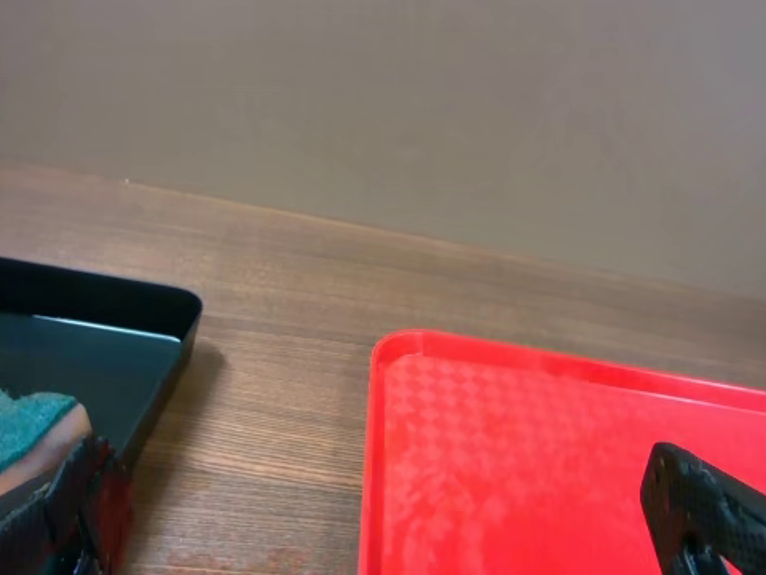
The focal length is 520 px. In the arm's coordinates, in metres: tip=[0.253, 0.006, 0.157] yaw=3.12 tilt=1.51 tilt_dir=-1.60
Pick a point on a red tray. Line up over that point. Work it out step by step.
Red tray: pixel (514, 430)
Going straight down, the gripper lands: below the image
Gap right in the image ≈ 0.126 m
Gap up in the image ≈ 0.200 m
Image right, in the arm's axes = (cos(yaw), sin(yaw)) = (cos(3.12), sin(3.12)) = (-1.000, 0.022)
Image up, in the arm's axes = (-sin(yaw), cos(yaw)) = (-0.022, -1.000)
Move = gap right × image right + gap up × image up = 0.126 × (-1.000, 0.022) + 0.200 × (-0.022, -1.000) = (-0.130, -0.197) m
New position = tip + move = (0.253, 0.006) + (-0.130, -0.197) = (0.123, -0.191) m
Length of the move = √((-0.130)² + (-0.197)²) = 0.236 m
Lined up before moving (within 0.02 m)? 0.236 ≥ 0.02, so no
